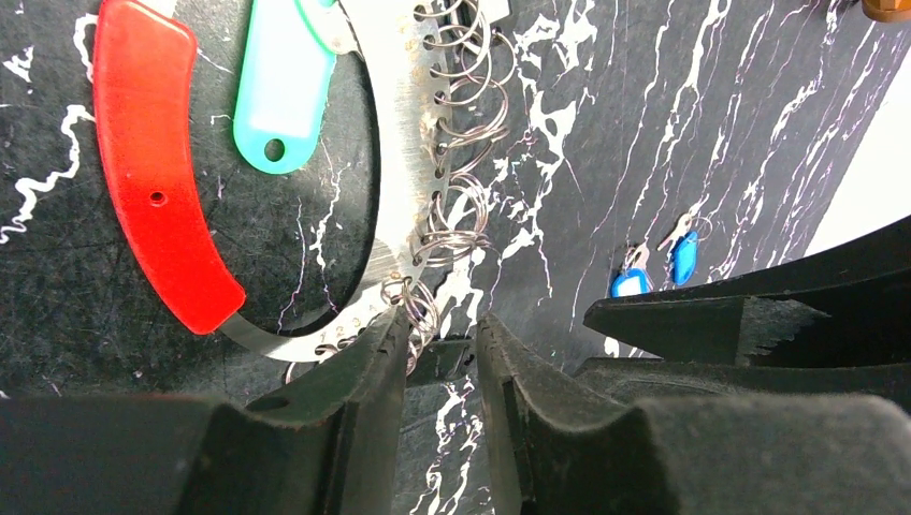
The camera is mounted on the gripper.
Starting from the centre of the picture, which direction leads toward the red grip, left or right?
[A] right
[B] left
B
Scanning upward from the bottom edge of the image, which of the green key tag located at 282,91 or the red grip do you hit last?
[A] the red grip
[B] the green key tag
B
